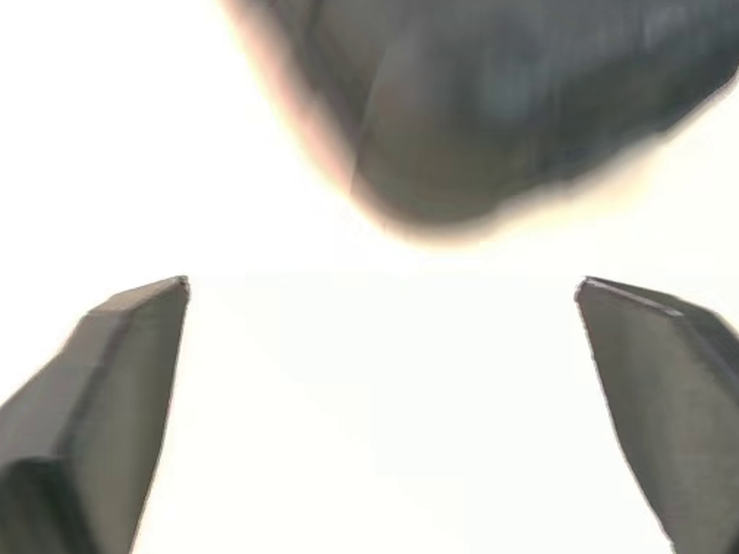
How far is it from point <732, 545> over to point <676, 506>? I need it in cm. 1.0 centimetres
How far is it from point <295, 120> over to point <663, 411>? I need it in cm. 13.6 centimetres
How far is it from point <685, 10> over to point <145, 292>? I need it in cm. 14.7 centimetres
